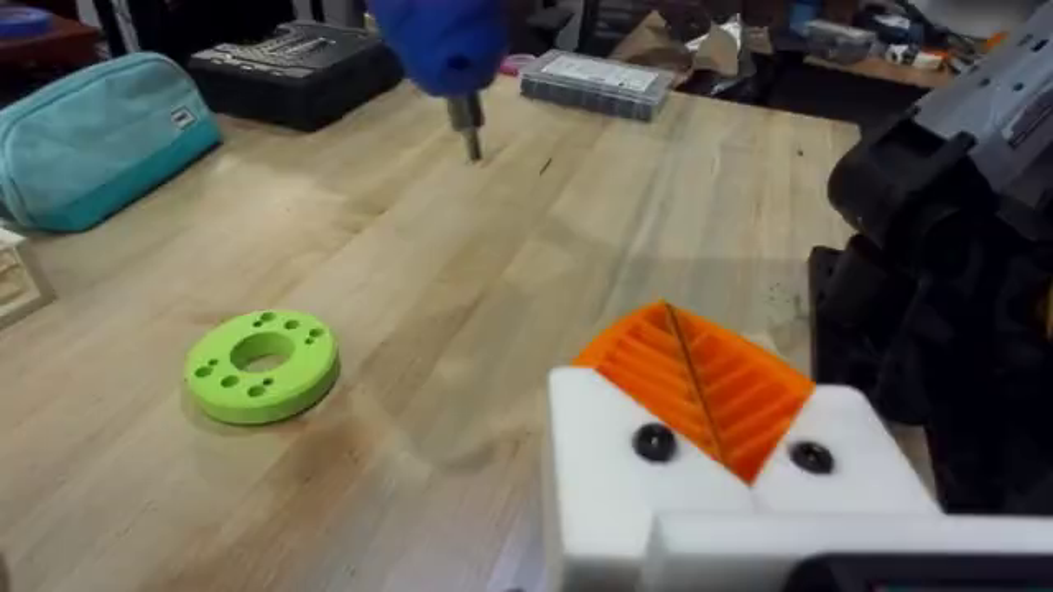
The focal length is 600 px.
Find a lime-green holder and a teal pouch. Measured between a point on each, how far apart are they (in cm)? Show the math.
Lime-green holder: pixel (247, 395), depth ~ 34.8 cm
Teal pouch: pixel (104, 134), depth ~ 51.9 cm
Gap in the image plane ~ 28.4 cm
Depth gap = 51.9 - 34.8 = 17.1 cm
Distance = sqrt(gap in the image plane**2 + depth gap**2) = sqrt(28.4**2 + 17.1**2) = 33.2 cm
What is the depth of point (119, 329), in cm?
41.3
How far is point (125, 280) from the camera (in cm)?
45.6
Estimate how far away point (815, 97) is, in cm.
170.2
